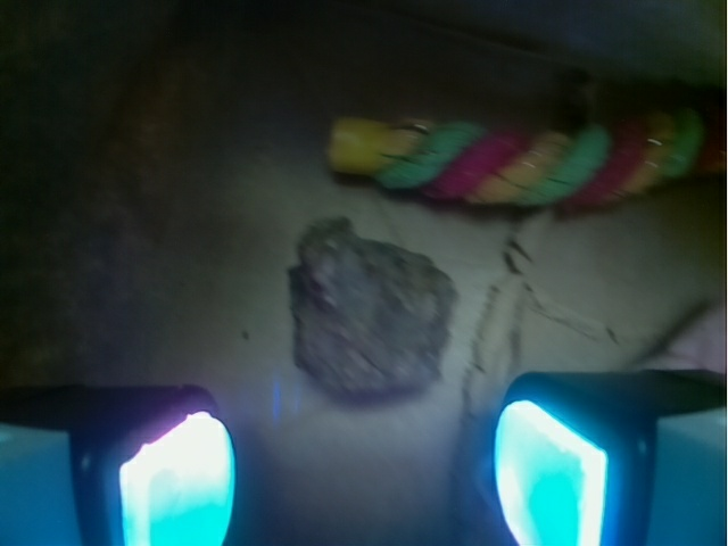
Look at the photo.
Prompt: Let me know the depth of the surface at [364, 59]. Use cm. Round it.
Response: approximately 12cm

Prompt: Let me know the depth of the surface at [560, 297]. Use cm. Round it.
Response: approximately 11cm

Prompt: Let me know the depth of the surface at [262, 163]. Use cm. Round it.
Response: approximately 11cm

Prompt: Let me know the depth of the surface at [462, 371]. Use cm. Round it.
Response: approximately 10cm

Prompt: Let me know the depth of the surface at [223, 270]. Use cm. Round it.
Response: approximately 11cm

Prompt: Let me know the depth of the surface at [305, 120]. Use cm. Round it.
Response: approximately 12cm

